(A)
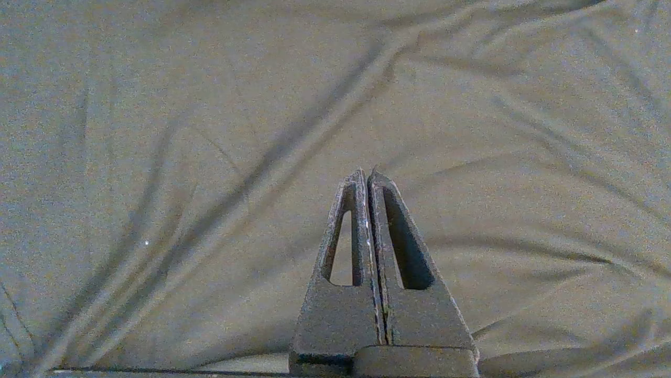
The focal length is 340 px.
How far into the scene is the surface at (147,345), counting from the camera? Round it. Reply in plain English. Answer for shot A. The surface at (147,345) sits 9 inches from the camera.
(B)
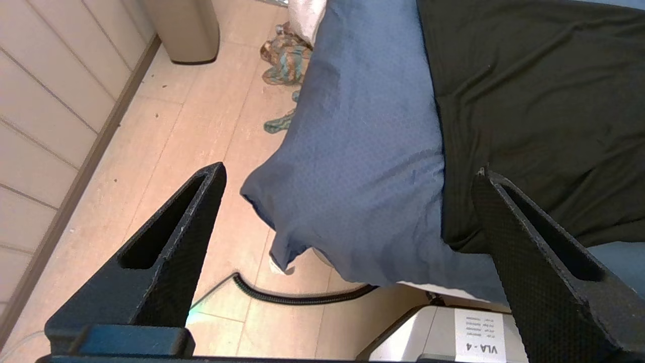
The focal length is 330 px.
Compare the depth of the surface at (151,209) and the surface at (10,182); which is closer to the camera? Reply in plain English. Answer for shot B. Looking at the surface at (151,209) and the surface at (10,182), the camera sits closer to the surface at (10,182).
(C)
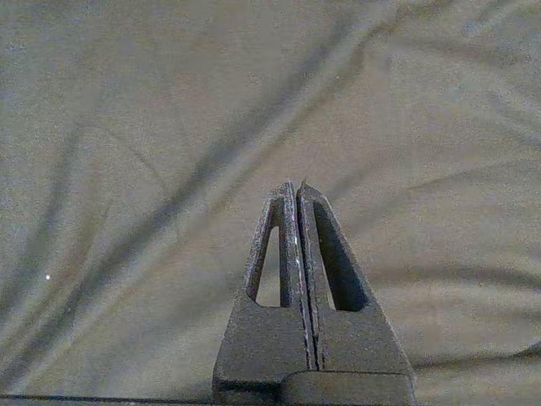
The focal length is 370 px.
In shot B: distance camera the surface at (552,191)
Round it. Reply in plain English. The camera sees the surface at (552,191) at a depth of 17 inches.
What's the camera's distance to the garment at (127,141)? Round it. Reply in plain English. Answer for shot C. Looking through the camera, the garment at (127,141) is about 7 inches away.
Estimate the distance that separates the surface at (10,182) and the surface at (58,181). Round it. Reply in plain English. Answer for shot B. The straight-line distance between the surface at (10,182) and the surface at (58,181) is 6 inches.
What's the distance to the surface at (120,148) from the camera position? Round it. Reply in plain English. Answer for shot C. The depth of the surface at (120,148) is 7 inches.
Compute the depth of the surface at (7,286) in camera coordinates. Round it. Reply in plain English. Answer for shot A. Looking through the camera, the surface at (7,286) is about 8 inches away.
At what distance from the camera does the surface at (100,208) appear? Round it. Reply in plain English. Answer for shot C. The distance between the lens and the surface at (100,208) is 7 inches.
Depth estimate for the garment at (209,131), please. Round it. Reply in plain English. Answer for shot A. The distance between the camera and the garment at (209,131) comes out to 9 inches.
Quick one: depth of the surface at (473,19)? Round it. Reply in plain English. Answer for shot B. The surface at (473,19) lies at roughly 21 inches from the camera.
